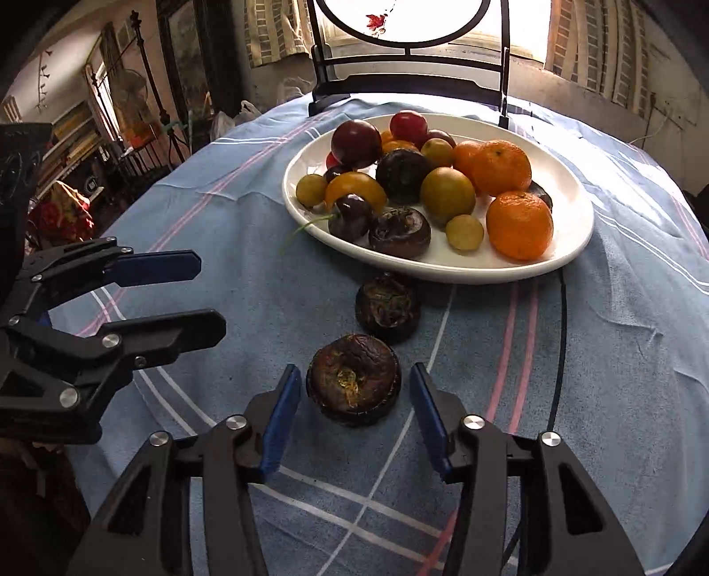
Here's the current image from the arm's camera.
Between point (224, 423) and point (573, 235), which is at greater depth?
Answer:
Point (573, 235).
Hey, which is nearer the camera, point (431, 258) or point (292, 417)?
Answer:
Point (292, 417).
Give a pixel on the white plate, and its distance along the optical axis in centimetres.
Answer:
(571, 247), 11.9 cm
